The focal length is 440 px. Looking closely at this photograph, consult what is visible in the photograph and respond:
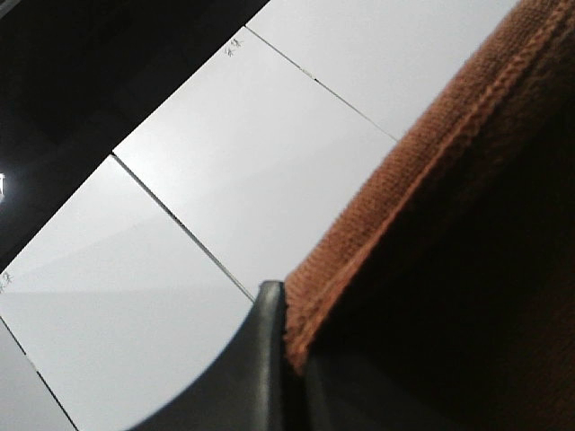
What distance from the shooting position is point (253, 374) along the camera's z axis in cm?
7.4

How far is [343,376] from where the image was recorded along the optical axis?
7.3cm

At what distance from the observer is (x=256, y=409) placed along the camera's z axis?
0.207 ft

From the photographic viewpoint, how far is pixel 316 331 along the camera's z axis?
3.47 inches
